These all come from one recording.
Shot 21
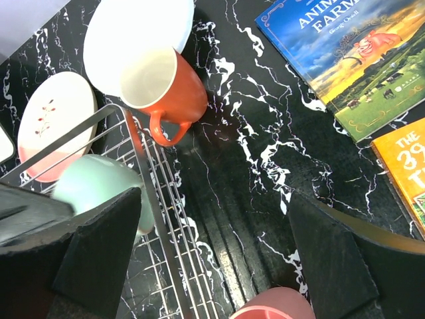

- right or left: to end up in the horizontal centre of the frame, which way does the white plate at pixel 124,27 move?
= right
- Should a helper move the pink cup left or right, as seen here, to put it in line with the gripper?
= left
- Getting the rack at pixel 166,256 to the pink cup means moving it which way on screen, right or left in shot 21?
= right
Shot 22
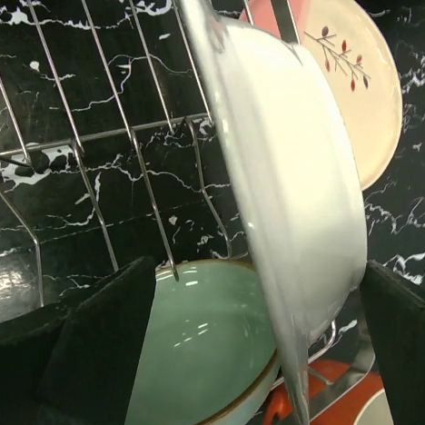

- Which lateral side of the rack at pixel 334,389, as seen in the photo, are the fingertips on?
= left
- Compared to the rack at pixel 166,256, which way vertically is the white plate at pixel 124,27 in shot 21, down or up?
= up
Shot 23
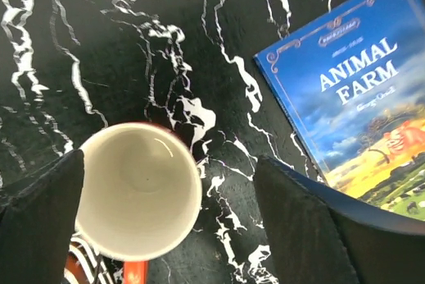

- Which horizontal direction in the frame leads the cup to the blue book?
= right
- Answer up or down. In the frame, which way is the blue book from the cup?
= up
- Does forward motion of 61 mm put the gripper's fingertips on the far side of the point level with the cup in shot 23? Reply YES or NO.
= YES.
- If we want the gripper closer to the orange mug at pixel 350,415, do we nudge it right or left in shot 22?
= right
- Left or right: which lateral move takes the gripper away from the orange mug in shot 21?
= right
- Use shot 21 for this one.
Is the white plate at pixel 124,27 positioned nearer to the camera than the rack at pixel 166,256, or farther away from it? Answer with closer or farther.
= farther
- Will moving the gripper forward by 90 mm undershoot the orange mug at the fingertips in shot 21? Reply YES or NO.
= YES.
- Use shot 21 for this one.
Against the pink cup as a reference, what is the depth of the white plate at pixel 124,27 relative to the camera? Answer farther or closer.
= farther
